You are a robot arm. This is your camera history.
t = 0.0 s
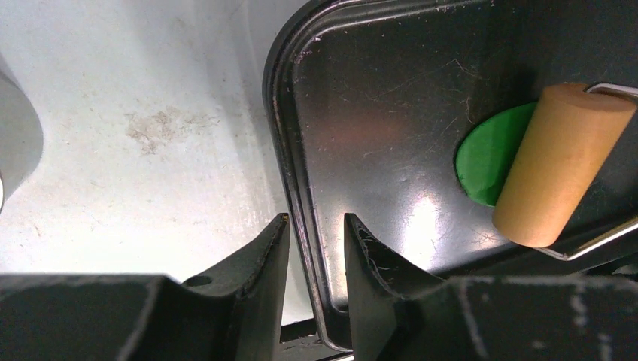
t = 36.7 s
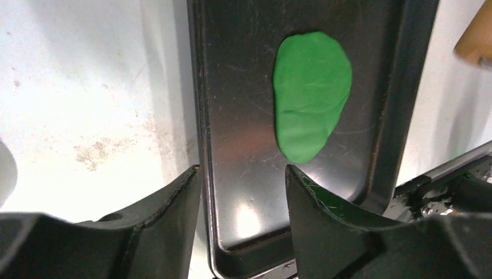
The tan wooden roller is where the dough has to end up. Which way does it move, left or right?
right
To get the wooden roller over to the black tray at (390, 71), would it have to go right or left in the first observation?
left
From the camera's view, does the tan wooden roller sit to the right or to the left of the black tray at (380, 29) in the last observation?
right
